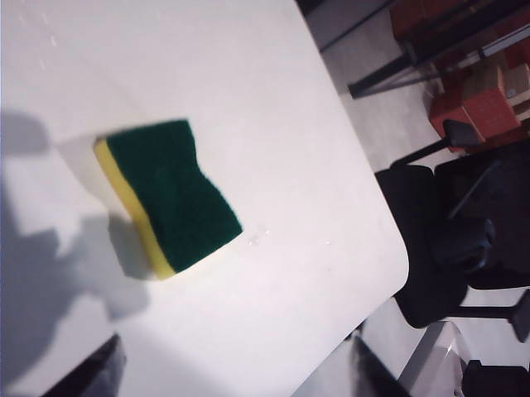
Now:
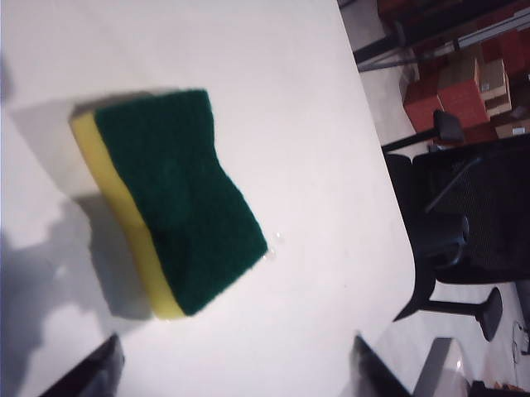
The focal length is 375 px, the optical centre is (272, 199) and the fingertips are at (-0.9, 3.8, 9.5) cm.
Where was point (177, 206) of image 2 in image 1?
[167, 198]
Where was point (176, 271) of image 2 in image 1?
[167, 241]
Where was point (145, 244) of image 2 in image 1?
[145, 225]
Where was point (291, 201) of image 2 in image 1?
[271, 200]
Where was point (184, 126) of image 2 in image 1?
[170, 145]
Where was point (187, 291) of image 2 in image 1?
[174, 254]
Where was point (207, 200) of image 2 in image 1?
[190, 195]
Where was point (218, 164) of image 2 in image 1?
[198, 169]
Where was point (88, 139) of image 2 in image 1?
[104, 158]
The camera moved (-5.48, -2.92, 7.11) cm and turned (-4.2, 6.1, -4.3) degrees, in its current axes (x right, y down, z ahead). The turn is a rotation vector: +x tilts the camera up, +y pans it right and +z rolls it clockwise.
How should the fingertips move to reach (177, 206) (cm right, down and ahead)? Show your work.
Match in image 1: (167, 198)
Lens distortion: small
Without the rotation = (167, 198) rotated by (4.2, -6.1, 4.3) degrees = (123, 160)
Shift in x = 123 - 177 = -54 px
Pixels from centre = 123 - 272 = -149 px
Depth = (focal length * move right - pixels from centre * move ahead) / shift = (375 * (-5.48) - (-149) * 7.11) / (-54) = (-2055 - (-1059.39)) / (-54) = -995.61 / (-54) = 18.4 cm
Right of the camera = (x - centre x) * depth / focal length = (177 - 272) * 18.4 / 375 = -4.7 cm
Down from the camera = (y - centre y) * depth / focal length = (206 - 199) * 18.4 / 375 = 0.3 cm
Offset = (right, down, depth) - fingertips = (-4.7, 0.3, 18.4) - (-0.9, 3.8, 9.5) = (-3.8, -3.5, 8.9) cm
Between the fingers? no
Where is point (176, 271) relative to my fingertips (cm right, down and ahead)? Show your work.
Match in image 1: (167, 241)
Lens distortion: small
Without the rotation = (167, 241) rotated by (4.2, -6.1, 4.3) degrees = (121, 205)
Shift in y = 205 - 271 = -66 px
Pixels from centre = 205 - 199 = 6 px
Depth = (focal length * move down - pixels from centre * move ahead) / shift = (375 * (-2.92) - 6 * 7.11) / (-66) = (-1095 - 42.66) / (-66) = -1137.66 / (-66) = 17.2 cm
Right of the camera = (x - centre x) * depth / focal length = (176 - 272) * 17.2 / 375 = -4.4 cm
Down from the camera = (y - centre y) * depth / focal length = (271 - 199) * 17.2 / 375 = 3.3 cm
Offset = (right, down, depth) - fingertips = (-4.4, 3.3, 17.2) - (-0.9, 3.8, 9.5) = (-3.5, -0.5, 7.7) cm
Between the fingers? no
